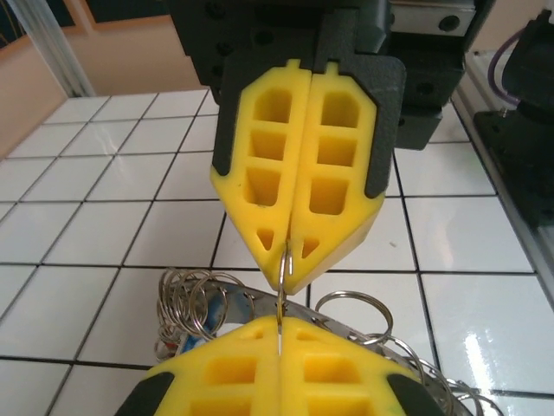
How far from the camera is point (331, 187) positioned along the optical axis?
99 mm

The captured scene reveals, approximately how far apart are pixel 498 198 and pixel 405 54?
0.310m

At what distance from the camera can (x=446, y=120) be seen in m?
0.472

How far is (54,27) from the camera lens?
0.655m

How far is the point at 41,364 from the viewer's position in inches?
11.65

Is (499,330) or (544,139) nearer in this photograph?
(499,330)

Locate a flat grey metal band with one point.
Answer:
[253, 305]

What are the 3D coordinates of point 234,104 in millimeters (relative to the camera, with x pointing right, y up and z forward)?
(-12, 31, 101)

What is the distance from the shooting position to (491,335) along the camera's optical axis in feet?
0.873

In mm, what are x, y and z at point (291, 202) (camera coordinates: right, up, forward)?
(4, 2, 96)

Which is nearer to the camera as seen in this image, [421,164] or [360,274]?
[360,274]

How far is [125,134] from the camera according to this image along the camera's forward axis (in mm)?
554

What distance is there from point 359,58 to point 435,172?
348mm

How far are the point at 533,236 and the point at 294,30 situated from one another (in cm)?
33.7

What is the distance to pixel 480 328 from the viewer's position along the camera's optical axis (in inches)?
10.68

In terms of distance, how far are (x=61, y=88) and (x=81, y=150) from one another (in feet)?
0.940

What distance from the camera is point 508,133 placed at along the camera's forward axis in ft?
1.256

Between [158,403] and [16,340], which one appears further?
[16,340]
